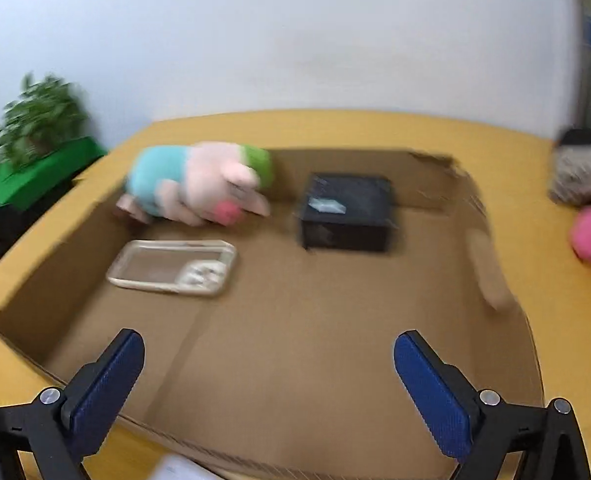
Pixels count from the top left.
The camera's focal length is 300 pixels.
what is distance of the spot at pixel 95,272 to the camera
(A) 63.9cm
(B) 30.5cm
(B)

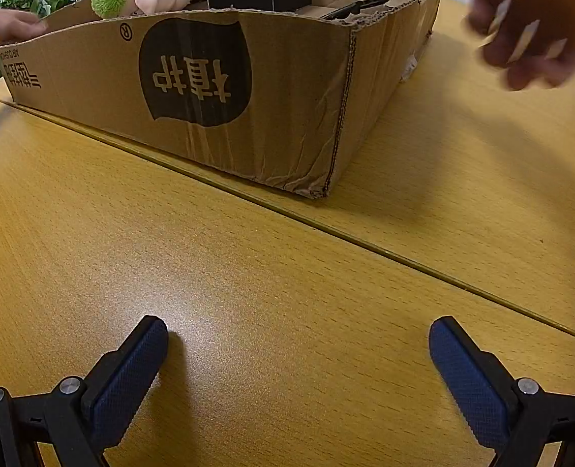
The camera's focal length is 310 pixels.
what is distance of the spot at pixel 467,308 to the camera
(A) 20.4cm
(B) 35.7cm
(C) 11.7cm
(C)

